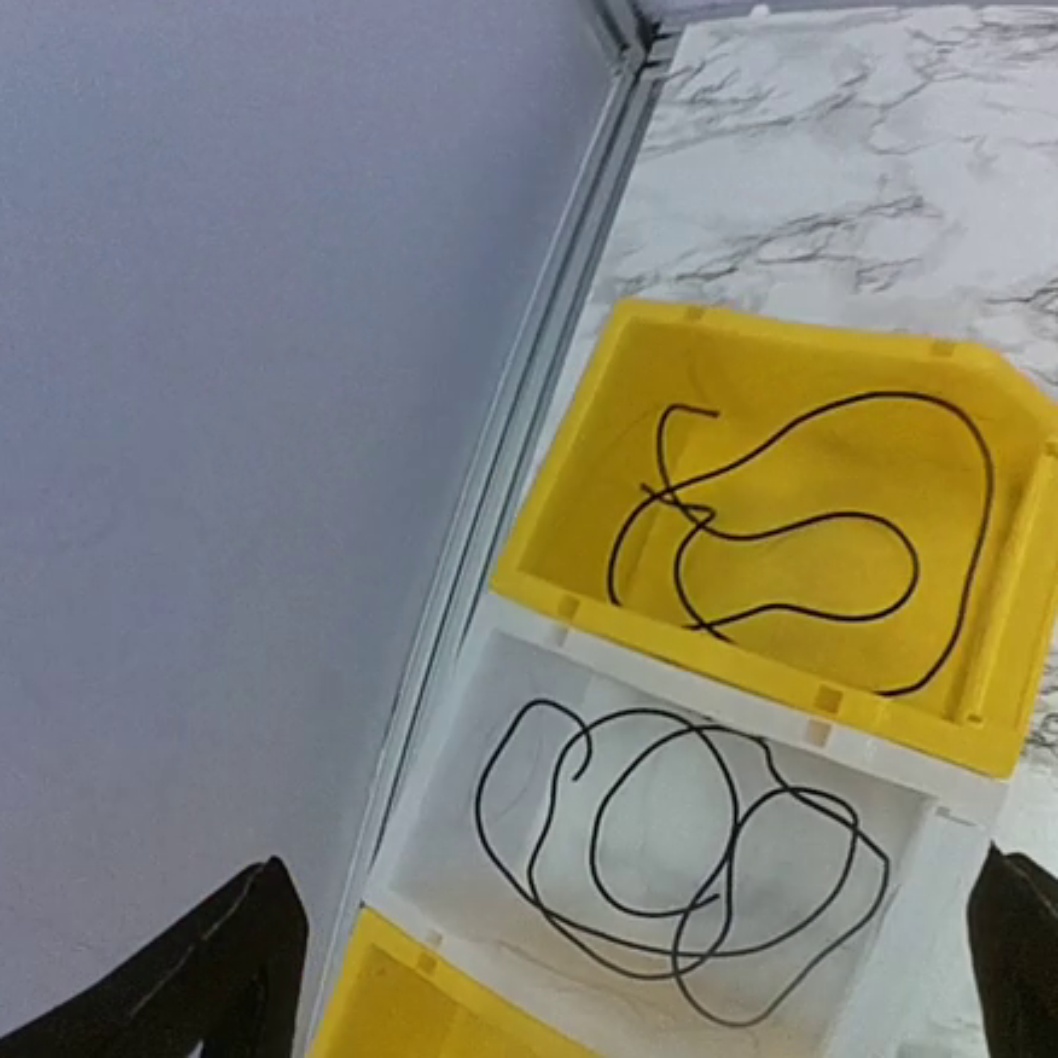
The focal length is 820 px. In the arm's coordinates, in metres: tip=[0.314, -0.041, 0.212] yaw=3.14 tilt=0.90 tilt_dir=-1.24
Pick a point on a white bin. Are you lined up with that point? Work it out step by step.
White bin: pixel (665, 834)
Where the gripper would land if lowered vertically: (863, 847)
Gap right in the image ≈ -0.076 m
Gap up in the image ≈ 0.009 m
Image right, in the arm's axes = (cos(yaw), sin(yaw)) = (cos(3.14), sin(3.14)) = (-1.000, 0.002)
Image up, in the arm's axes = (-sin(yaw), cos(yaw)) = (-0.002, -1.000)
Move = gap right × image right + gap up × image up = -0.076 × (-1.000, 0.002) + 0.009 × (-0.002, -1.000) = (0.076, -0.009) m
Target = tip + move = (0.314, -0.041) + (0.076, -0.009) = (0.390, -0.050) m
Length of the move = √(0.076² + (-0.009)²) = 0.077 m
Lined up (within 0.02 m)? 0.077 ≥ 0.02, so no
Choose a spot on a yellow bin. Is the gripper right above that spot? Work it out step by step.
Yellow bin: pixel (824, 520)
Where the gripper would land if lowered vertically: (863, 847)
Gap right in the image ≈ -0.004 m
Gap up in the image ≈ 0.126 m
Image right, in the arm's axes = (cos(yaw), sin(yaw)) = (cos(3.14), sin(3.14)) = (-1.000, 0.002)
Image up, in the arm's axes = (-sin(yaw), cos(yaw)) = (-0.002, -1.000)
Move = gap right × image right + gap up × image up = -0.004 × (-1.000, 0.002) + 0.126 × (-0.002, -1.000) = (0.004, -0.126) m
Target = tip + move = (0.314, -0.041) + (0.004, -0.126) = (0.318, -0.167) m
Length of the move = √(0.004² + (-0.126)²) = 0.126 m
Lined up (within 0.02 m)? 0.126 ≥ 0.02, so no
